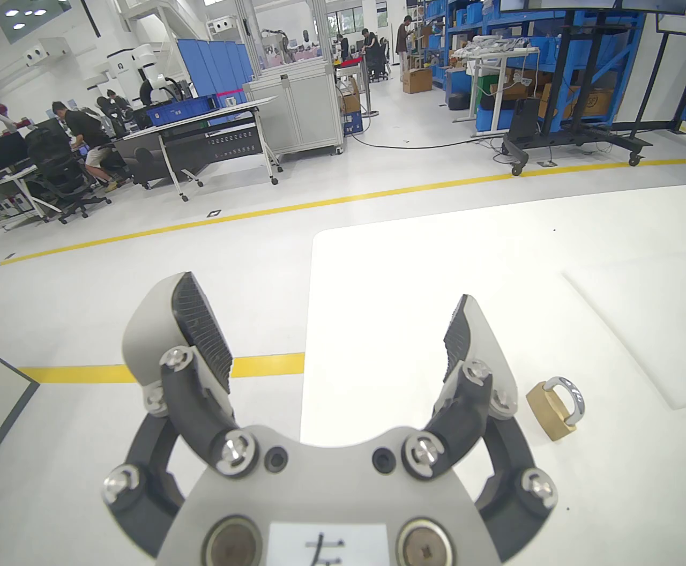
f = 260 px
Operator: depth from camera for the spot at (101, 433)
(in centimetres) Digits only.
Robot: 110.8
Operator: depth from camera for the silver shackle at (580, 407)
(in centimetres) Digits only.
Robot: 18.8
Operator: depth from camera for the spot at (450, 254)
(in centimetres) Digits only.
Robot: 40.3
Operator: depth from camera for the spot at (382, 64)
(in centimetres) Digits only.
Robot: 645.0
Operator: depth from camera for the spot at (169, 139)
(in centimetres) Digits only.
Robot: 273.6
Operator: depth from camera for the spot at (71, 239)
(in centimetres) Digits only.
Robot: 277.8
